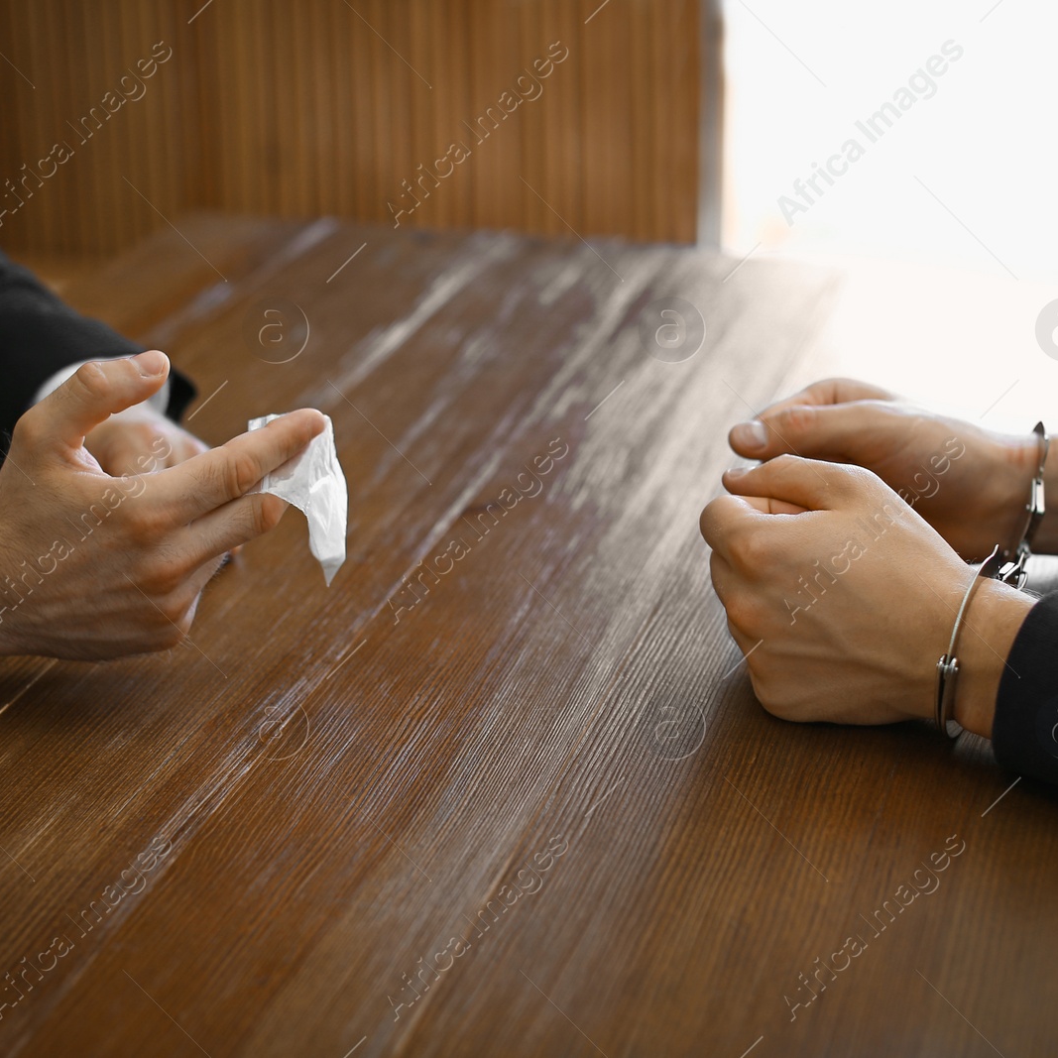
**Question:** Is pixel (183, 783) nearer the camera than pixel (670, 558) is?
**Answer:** Yes

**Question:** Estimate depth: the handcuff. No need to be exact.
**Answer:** I'd estimate 881 millimeters.

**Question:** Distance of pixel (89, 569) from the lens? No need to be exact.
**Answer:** That's 799 millimeters.

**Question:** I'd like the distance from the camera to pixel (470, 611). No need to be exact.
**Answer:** The camera is 861 millimeters from pixel (470, 611).

